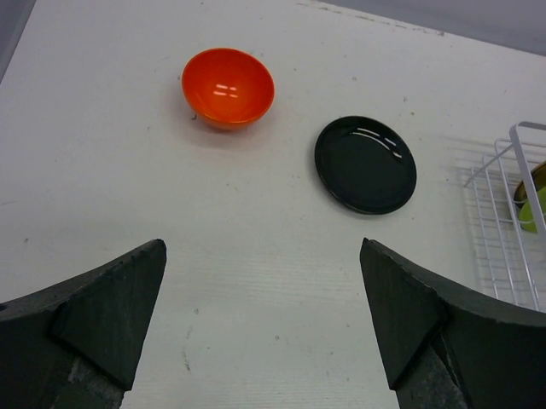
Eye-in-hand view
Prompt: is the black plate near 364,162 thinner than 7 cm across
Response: No.

